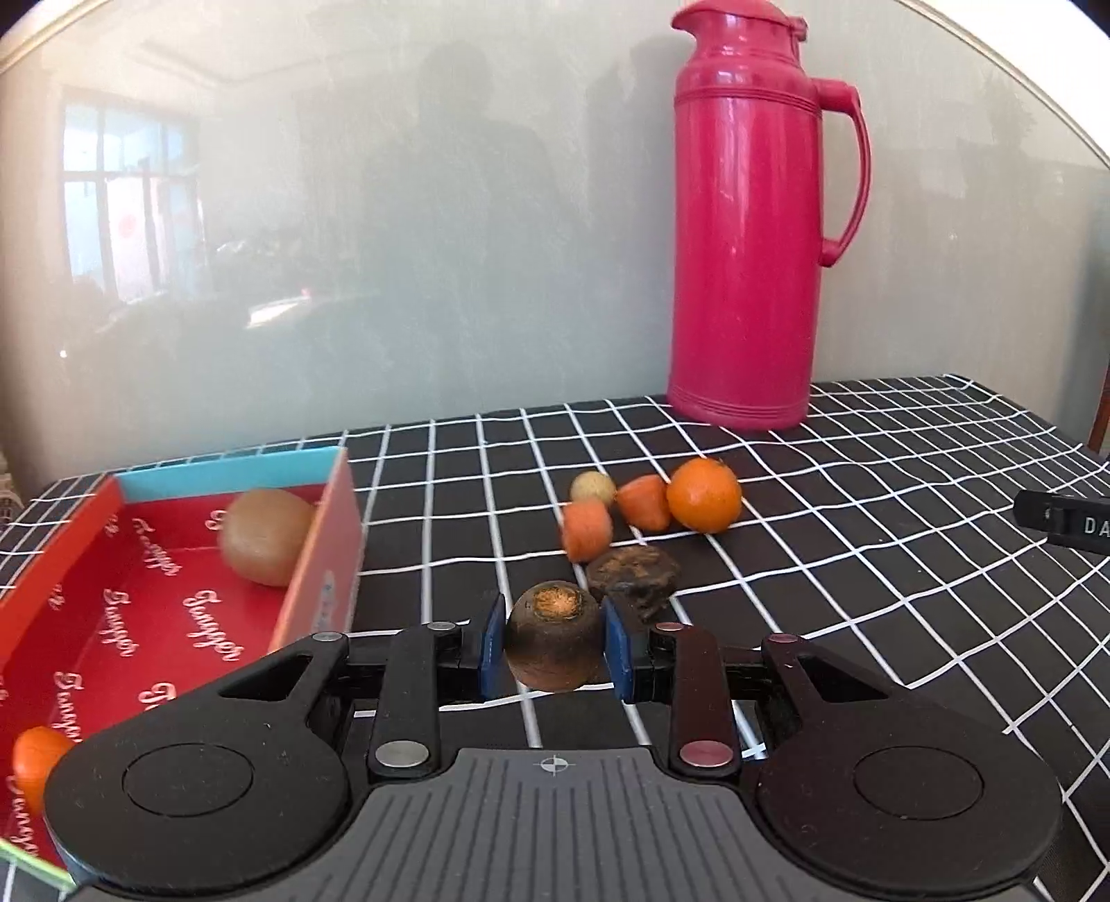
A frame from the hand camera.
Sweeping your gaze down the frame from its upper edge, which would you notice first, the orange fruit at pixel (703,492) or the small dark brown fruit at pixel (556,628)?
the orange fruit

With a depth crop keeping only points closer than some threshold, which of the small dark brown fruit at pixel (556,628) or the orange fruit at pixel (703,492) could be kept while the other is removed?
the small dark brown fruit

